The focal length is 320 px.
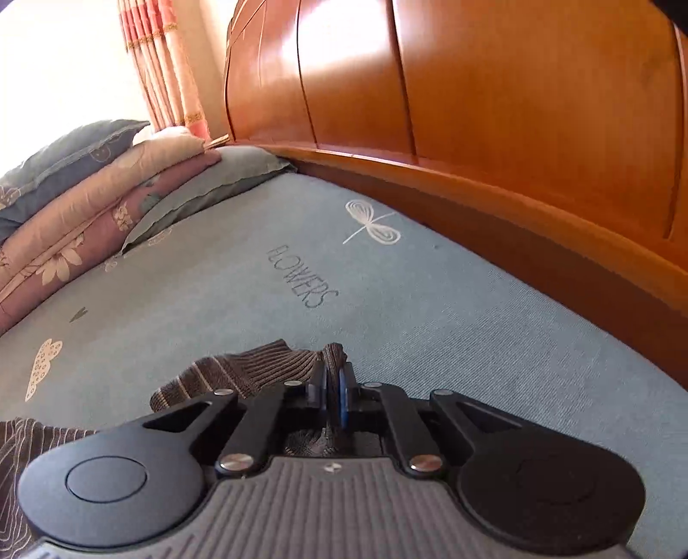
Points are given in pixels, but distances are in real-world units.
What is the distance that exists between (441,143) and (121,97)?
89.30 inches

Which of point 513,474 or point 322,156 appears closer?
point 513,474

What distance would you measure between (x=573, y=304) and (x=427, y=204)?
0.18 meters

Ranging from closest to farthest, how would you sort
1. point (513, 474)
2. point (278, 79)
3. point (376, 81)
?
point (513, 474) → point (376, 81) → point (278, 79)

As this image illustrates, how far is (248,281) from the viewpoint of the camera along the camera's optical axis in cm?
33.1

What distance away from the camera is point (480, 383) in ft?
0.56

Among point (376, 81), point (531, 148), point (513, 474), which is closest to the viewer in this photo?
point (513, 474)

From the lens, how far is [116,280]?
463 millimetres

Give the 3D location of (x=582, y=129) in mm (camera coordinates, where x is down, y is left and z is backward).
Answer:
(-106, -160, -137)

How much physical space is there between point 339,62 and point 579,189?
340mm

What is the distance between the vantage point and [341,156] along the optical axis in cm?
40.7

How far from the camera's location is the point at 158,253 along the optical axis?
19.49 inches

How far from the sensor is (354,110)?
0.37 meters

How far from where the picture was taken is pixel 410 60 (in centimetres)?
24.4

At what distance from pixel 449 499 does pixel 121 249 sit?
2.566 feet

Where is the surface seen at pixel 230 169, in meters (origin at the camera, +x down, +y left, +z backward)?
(-0.277, 0.227, -0.647)

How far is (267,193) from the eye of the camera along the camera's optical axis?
0.57 metres

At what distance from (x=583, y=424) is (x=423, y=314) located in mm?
138

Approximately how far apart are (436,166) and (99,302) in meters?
0.50

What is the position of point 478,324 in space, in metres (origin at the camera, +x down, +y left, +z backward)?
(0.020, -0.101, -0.207)

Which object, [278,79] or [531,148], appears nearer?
[531,148]

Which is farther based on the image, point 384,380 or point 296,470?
point 384,380

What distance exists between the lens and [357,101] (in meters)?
0.35
